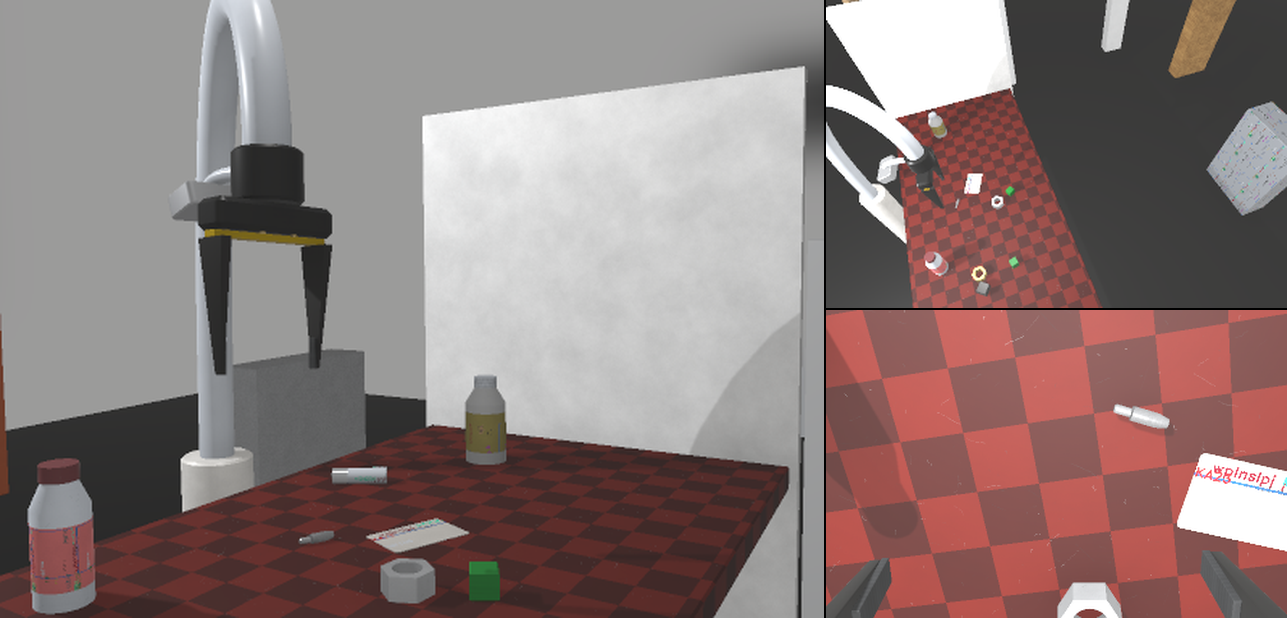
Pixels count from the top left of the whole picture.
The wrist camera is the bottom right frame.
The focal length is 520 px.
How should I move, left or right, to get my gripper in line with the card?
right
the plug less than 30 cm from the end effector fingertips
Yes or no?
Yes
i need the depth for the card
(in cm)
33.7
